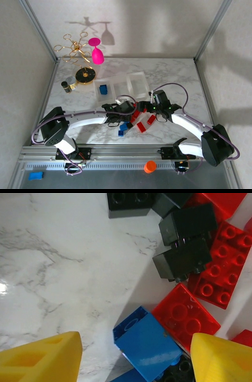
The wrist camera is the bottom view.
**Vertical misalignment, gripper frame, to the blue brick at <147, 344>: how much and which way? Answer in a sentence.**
To bring the jaws onto the blue brick at <147, 344> vertically in the wrist view, the gripper should travel 2.5 centimetres down.

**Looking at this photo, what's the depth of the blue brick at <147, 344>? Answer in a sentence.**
Relative to the camera, the blue brick at <147, 344> sits at a depth of 12.6 centimetres.

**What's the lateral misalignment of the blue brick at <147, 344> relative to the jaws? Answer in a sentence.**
To be in line with the blue brick at <147, 344>, the fingertips should slide 0.7 centimetres right.

